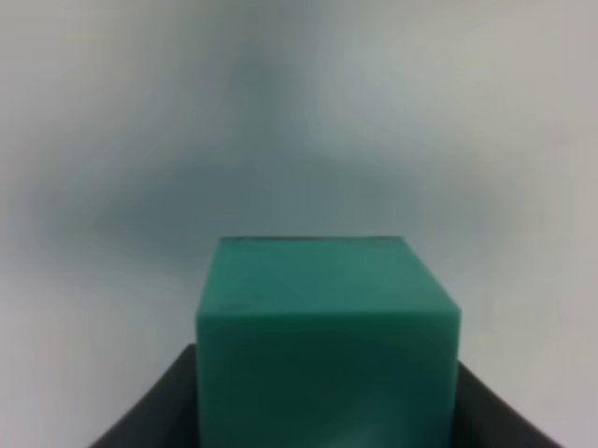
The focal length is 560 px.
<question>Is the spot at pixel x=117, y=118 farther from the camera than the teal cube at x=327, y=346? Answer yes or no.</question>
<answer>Yes</answer>
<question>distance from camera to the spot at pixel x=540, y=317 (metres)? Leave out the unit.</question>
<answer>0.198</answer>
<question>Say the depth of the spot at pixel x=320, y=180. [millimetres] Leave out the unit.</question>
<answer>182</answer>
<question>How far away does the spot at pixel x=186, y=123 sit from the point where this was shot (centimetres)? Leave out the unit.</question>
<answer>17.5</answer>
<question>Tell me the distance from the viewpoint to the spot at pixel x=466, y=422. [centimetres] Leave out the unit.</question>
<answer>9.2</answer>
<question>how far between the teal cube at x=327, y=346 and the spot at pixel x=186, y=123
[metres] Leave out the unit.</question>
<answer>0.106</answer>
